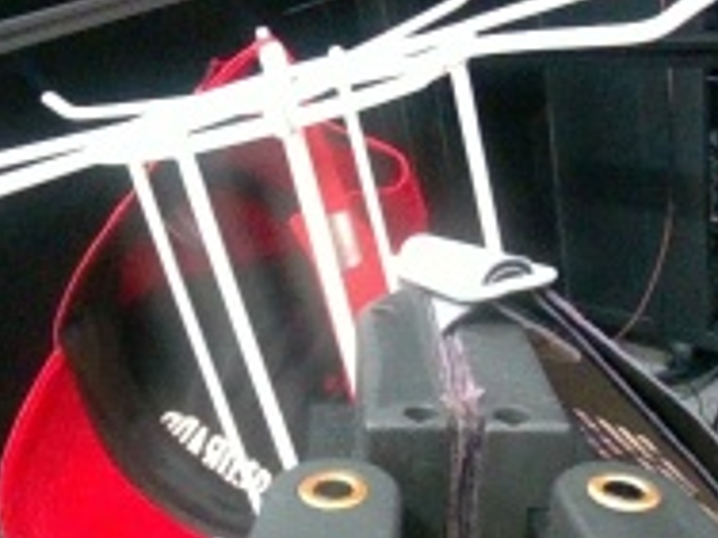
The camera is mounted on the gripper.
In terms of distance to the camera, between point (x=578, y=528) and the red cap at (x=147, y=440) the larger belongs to the red cap at (x=147, y=440).
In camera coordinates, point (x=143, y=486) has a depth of 0.40 m.
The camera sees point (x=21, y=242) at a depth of 1.26 m.
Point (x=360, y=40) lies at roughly 1.59 m from the camera.
